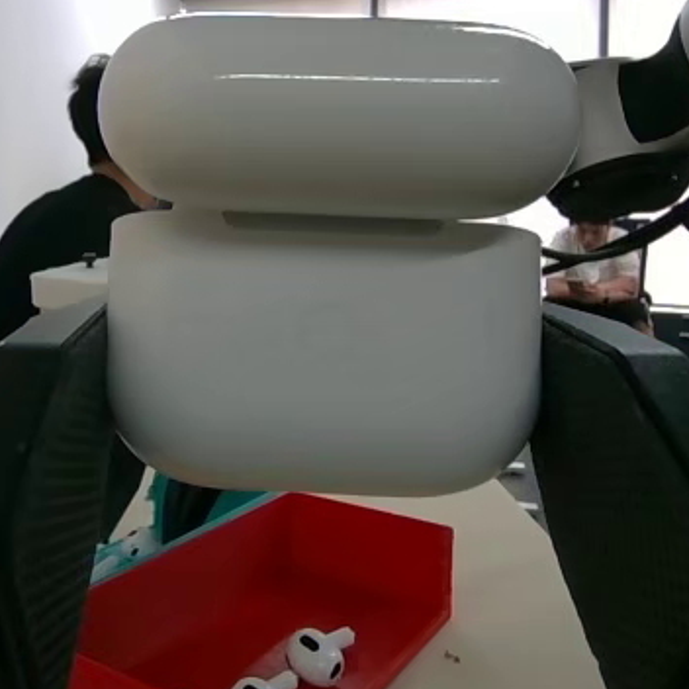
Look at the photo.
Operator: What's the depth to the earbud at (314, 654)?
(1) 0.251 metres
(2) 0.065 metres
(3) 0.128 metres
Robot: (1) 0.251 metres
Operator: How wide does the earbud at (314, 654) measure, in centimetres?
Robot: 1.9 centimetres
